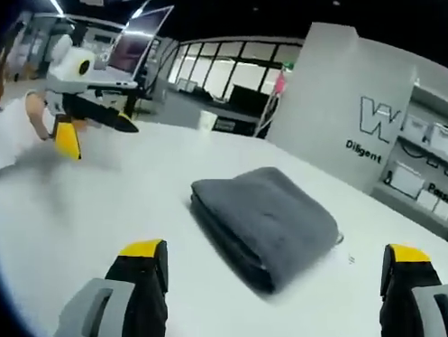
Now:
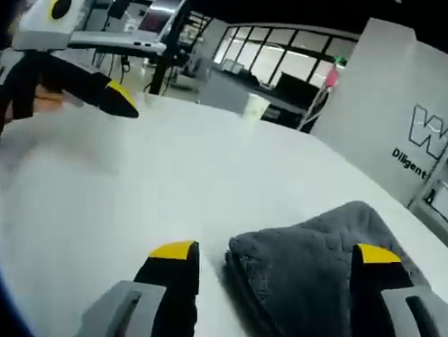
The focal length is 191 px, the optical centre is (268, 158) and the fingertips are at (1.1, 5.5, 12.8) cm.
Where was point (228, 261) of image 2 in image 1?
[193, 200]
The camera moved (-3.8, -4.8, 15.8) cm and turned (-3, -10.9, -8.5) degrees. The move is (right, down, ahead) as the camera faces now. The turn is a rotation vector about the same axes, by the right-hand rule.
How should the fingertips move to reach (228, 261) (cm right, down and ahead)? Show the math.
Same point in image 1: (193, 200)
Lens distortion: too large to triangulate
Estimated depth ≈ 13.3 cm
Right of the camera ≈ -3.2 cm
Down from the camera ≈ 8.1 cm
Offset = (right, down, depth) - fingertips = (-3.2, 8.1, 13.3) - (1.1, 5.5, 12.8) = (-4.3, 2.6, 0.5) cm
Between the fingers? no
